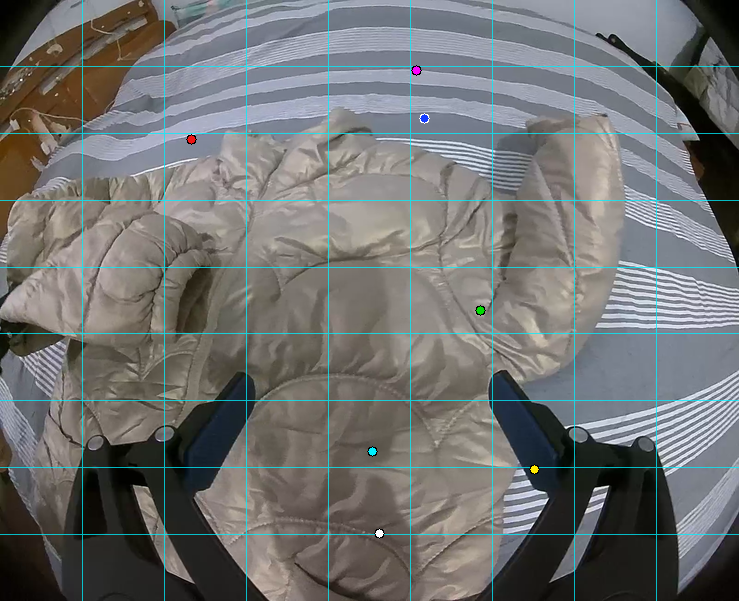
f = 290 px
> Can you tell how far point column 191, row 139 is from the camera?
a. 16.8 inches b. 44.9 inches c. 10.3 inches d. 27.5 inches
a
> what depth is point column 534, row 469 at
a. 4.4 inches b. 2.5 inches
b
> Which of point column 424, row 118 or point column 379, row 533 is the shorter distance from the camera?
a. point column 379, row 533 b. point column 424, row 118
a
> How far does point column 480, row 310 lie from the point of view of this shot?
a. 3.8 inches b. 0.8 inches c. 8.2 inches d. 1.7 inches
c
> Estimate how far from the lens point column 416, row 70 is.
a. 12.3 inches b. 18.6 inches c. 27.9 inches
b
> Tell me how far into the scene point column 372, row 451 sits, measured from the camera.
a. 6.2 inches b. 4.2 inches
a
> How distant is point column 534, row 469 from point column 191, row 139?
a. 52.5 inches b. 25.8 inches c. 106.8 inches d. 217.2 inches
b
